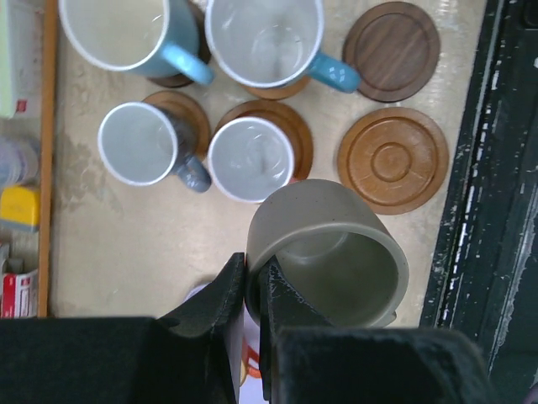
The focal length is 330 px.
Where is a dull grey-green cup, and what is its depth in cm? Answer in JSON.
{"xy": [337, 252], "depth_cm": 17.3}
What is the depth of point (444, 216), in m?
0.348
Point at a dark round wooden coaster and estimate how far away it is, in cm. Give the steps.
Position in the image: (392, 155)
Opposite edges: (355, 124), (434, 193)
Size in pixels = √((434 - 355)² + (193 - 124)²) = 105 px
Physical size ≈ 10.8 cm
Depth = focal length × physical size / size in pixels = 330 × 10.8 / 105 = 33.9 cm
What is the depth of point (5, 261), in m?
0.408
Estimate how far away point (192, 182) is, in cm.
29.4
